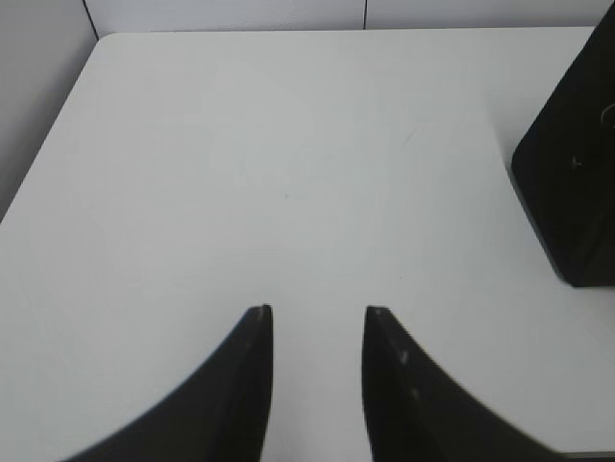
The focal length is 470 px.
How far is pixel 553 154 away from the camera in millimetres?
397

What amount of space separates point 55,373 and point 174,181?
0.638ft

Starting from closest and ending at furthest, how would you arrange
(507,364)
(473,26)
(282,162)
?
(507,364), (282,162), (473,26)

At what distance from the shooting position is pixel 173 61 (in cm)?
59.5

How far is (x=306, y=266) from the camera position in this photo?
1.268 feet

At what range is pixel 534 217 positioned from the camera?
419 mm

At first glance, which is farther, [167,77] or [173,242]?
[167,77]

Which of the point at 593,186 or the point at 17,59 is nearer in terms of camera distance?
the point at 593,186

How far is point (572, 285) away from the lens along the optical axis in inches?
14.86

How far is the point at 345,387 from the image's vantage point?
1.051 ft

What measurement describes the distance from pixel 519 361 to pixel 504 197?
6.45 inches

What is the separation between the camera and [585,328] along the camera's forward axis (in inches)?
13.87

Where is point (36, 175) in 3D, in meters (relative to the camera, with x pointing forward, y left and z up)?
(0.456, 0.263, 0.040)

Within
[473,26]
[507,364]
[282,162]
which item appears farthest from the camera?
[473,26]

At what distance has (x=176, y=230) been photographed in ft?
1.35

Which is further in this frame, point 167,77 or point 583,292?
point 167,77

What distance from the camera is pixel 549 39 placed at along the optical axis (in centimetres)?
63.5

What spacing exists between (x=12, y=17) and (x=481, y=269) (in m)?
0.51

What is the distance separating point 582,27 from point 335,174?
46.1 centimetres

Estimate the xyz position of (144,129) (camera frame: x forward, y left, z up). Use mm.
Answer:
(503, 176, 94)

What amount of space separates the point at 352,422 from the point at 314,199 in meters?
0.20

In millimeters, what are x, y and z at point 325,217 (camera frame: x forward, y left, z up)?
(422, -13, 1)

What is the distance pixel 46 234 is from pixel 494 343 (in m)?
0.37
